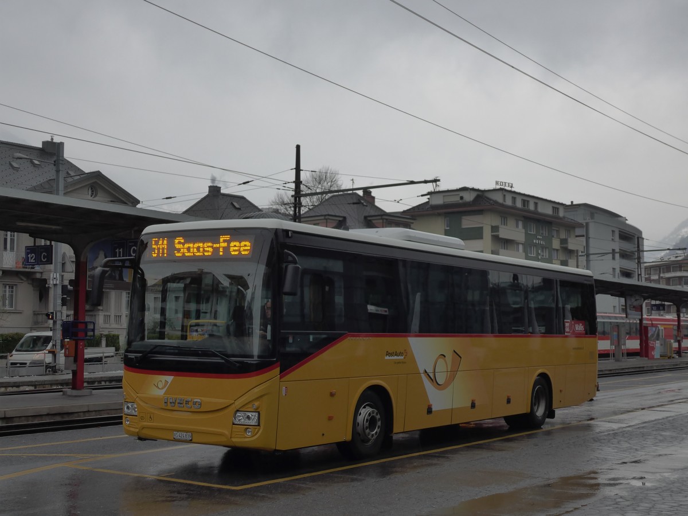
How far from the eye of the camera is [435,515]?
763cm

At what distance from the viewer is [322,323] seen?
1024cm

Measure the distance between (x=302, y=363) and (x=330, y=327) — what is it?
0.74m

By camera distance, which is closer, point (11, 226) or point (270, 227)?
point (270, 227)

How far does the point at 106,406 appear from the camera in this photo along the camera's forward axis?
55.8 feet

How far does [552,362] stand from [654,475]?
5.91 metres

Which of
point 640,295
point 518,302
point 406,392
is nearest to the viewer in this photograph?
point 406,392

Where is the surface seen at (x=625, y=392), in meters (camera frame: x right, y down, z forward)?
(8.34, 3.99, 24.73)

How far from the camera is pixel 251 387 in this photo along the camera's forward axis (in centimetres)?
921

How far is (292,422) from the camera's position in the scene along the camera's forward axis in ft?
31.5

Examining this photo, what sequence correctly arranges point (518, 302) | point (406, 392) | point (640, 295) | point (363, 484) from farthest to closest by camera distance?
point (640, 295)
point (518, 302)
point (406, 392)
point (363, 484)

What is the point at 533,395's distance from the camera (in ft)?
49.9

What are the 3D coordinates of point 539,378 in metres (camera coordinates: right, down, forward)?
(3.63, 2.23, 15.51)

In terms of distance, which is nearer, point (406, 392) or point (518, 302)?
point (406, 392)

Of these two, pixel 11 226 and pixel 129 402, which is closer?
pixel 129 402

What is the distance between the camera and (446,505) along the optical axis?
26.5 feet

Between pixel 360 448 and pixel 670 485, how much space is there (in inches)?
147

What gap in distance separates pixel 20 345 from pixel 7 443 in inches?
1027

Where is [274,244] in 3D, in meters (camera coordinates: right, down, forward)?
(-0.80, -0.16, 9.62)

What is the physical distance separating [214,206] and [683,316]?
4505 cm

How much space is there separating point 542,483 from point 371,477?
6.32 ft

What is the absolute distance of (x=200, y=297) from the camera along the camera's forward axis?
9.56 metres

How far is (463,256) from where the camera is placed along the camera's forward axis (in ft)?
44.1
